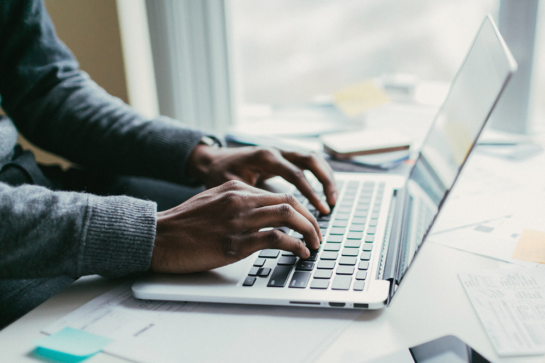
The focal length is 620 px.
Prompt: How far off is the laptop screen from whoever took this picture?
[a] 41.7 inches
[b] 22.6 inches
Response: [b] 22.6 inches

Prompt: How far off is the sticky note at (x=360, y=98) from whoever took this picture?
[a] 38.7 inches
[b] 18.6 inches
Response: [a] 38.7 inches

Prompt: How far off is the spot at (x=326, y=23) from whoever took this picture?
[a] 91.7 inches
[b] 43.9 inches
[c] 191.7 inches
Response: [b] 43.9 inches

